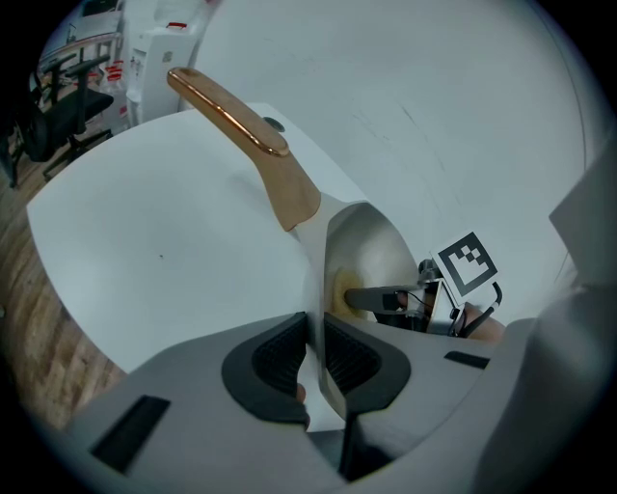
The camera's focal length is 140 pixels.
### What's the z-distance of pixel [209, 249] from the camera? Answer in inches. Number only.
5.5

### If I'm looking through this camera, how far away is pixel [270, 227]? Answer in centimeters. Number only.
19.8

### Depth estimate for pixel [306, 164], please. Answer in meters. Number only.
0.323

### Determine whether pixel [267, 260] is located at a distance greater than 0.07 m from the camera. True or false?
true

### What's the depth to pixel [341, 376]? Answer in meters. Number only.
0.075

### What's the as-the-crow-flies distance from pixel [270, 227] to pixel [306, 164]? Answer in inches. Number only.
8.4

